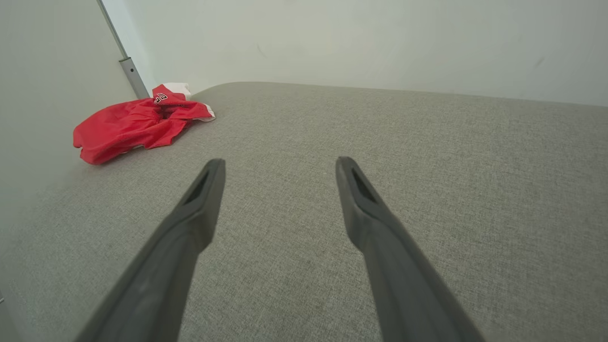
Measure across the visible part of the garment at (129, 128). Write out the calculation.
Real size ≈ 16.7 cm
Endpoints: (81, 148), (198, 102)
Size in pixels = √((198 - 81)² + (148 - 102)²) = 126 px
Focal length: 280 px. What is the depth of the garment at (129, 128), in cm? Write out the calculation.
Depth = focal length × real size / size in pixels = 280 × 16.7 / 126 = 37.1 cm
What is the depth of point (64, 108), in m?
0.863
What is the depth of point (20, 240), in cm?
31.2
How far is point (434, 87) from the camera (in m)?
0.519
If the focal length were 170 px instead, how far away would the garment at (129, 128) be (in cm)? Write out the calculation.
Depth = focal length × real size / size in pixels = 170 × 16.7 / 126 = 22.5 cm
